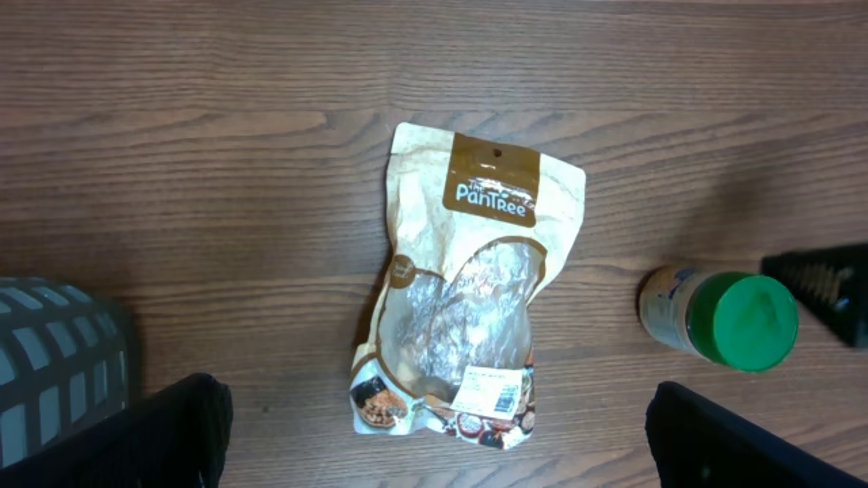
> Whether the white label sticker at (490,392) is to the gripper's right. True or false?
true
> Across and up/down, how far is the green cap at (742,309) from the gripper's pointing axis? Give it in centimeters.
To line the gripper up with the green cap at (742,309) in its own frame, it should move 20.0 cm to the right and 9.1 cm down.
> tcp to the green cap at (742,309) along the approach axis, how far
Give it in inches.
6.6 in.
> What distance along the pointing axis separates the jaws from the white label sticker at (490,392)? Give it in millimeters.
165 mm from the fingertips.
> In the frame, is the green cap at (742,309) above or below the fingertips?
In the frame, the green cap at (742,309) is above the fingertips.
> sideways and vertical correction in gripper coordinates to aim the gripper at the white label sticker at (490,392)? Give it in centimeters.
The alignment correction needed for the white label sticker at (490,392) in the gripper's frame is 3.8 cm to the right and 16.0 cm down.
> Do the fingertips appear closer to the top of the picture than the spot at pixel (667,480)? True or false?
True.
